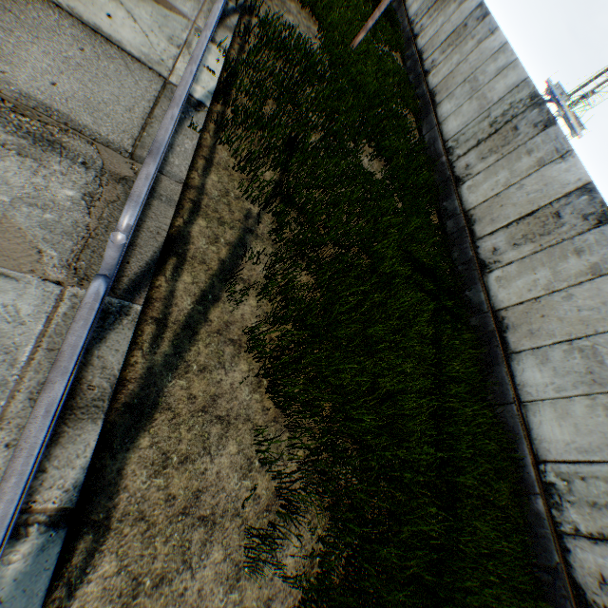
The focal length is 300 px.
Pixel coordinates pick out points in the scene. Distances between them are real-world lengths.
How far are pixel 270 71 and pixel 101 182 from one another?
5.46m

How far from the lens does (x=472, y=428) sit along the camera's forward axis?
6098mm

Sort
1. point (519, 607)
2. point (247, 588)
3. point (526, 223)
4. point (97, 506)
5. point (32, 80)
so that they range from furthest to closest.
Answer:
point (526, 223) > point (519, 607) > point (32, 80) > point (247, 588) > point (97, 506)

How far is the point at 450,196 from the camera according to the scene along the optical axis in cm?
1070

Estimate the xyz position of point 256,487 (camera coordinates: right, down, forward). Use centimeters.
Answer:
(-55, 211, 349)

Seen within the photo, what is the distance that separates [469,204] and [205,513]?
428 inches

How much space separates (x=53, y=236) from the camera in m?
3.15

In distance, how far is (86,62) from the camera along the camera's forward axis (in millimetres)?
4148

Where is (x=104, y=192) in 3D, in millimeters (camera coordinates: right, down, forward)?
(-2395, -1337, 3641)

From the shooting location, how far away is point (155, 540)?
9.53 ft

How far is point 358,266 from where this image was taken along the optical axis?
615 cm

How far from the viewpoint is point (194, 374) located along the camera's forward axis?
3689 mm

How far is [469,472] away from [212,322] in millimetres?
5575

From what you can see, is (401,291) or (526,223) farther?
(526,223)

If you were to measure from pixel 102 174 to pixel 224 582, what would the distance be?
4773mm

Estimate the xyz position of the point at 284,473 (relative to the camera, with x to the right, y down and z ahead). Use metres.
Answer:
(-0.24, 2.05, 3.67)

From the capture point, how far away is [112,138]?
3.97 meters

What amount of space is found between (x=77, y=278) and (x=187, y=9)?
6212mm

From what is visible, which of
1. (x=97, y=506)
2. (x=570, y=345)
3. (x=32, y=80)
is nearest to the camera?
(x=97, y=506)

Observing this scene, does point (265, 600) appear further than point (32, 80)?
No

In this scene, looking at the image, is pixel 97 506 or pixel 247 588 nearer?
pixel 97 506

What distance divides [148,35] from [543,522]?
11.6 m

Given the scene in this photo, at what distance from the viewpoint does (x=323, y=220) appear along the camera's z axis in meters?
6.27
